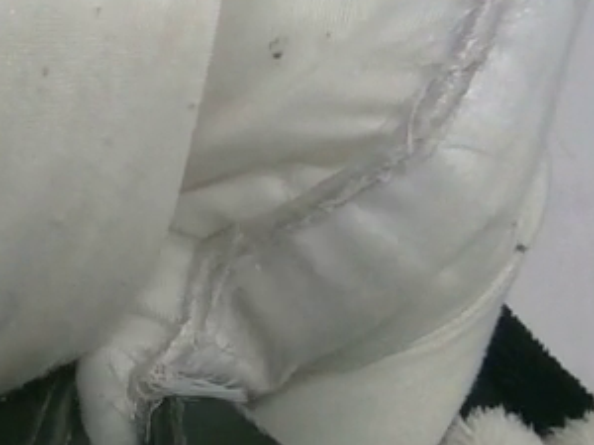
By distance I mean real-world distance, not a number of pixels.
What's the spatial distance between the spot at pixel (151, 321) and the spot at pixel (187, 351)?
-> 0.006 m
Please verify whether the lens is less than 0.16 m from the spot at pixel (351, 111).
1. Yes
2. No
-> 1
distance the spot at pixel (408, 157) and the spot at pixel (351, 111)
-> 0.009 m
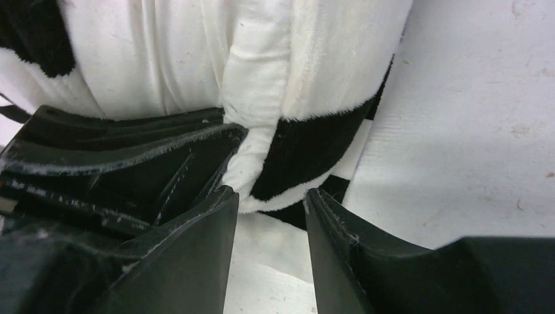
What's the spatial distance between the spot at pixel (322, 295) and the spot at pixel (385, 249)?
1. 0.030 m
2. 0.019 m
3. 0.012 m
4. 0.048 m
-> 4
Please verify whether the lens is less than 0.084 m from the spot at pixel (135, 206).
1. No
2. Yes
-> 1
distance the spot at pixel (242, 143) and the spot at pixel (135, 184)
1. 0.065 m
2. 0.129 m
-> 1
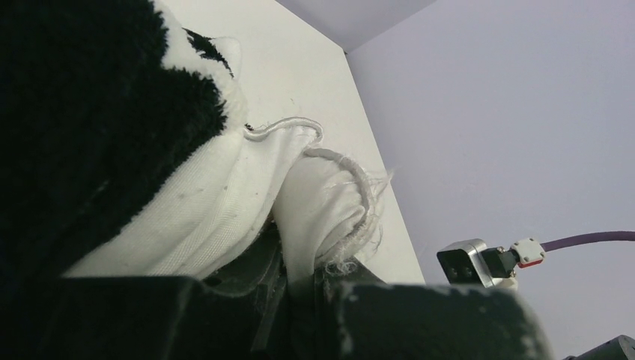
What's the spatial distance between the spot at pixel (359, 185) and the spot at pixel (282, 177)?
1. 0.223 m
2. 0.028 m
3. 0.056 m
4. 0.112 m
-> 2
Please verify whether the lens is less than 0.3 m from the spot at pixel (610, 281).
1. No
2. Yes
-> 1
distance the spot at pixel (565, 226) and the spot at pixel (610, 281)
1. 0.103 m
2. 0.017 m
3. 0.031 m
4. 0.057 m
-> 1
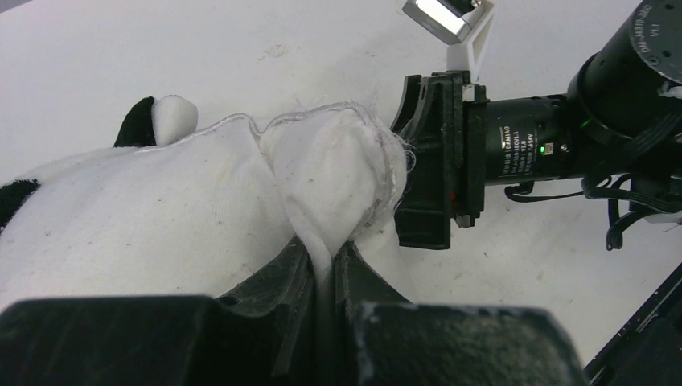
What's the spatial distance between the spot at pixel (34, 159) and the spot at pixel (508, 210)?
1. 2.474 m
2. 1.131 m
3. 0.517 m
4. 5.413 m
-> 3
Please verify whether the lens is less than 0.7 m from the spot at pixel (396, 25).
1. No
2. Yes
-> 2
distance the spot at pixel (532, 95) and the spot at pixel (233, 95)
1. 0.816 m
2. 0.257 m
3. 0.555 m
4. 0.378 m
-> 4
